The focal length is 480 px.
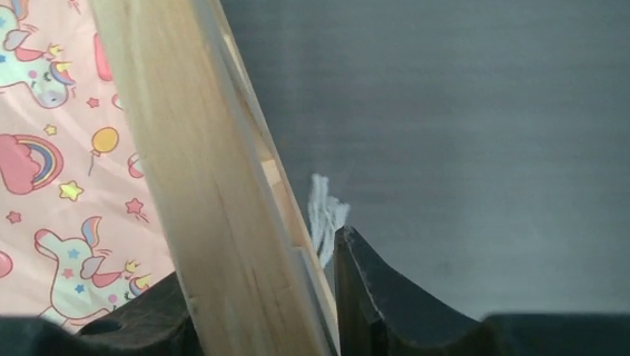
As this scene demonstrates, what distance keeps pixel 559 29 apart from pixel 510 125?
0.091m

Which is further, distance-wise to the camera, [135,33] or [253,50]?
[253,50]

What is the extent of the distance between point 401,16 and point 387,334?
362 mm

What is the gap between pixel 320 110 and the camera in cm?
37.9

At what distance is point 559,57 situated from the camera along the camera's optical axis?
38.8cm

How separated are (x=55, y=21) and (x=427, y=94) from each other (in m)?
0.264

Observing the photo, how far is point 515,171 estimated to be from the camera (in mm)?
374

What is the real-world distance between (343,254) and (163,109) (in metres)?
0.062

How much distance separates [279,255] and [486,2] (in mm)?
381

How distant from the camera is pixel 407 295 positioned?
0.295ft

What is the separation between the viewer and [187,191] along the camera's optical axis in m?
0.076

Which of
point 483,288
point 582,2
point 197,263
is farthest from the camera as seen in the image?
point 582,2

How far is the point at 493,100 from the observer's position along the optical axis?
38.2 centimetres

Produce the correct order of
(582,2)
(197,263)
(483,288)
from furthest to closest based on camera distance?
(582,2) > (483,288) > (197,263)

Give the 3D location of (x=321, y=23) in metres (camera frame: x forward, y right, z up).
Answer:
(0.388, 0.005, 0.125)

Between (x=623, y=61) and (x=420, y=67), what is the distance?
0.163 metres

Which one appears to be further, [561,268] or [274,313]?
[561,268]

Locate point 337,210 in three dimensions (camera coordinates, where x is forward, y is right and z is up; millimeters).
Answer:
(368, 17, -25)

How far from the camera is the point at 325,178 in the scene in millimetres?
372

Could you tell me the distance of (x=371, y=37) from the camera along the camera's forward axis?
388 mm

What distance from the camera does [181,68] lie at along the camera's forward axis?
7.6 centimetres

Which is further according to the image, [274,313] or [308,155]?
[308,155]

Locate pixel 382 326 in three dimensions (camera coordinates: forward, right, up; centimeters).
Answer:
(7.2, 1.0, -2.2)
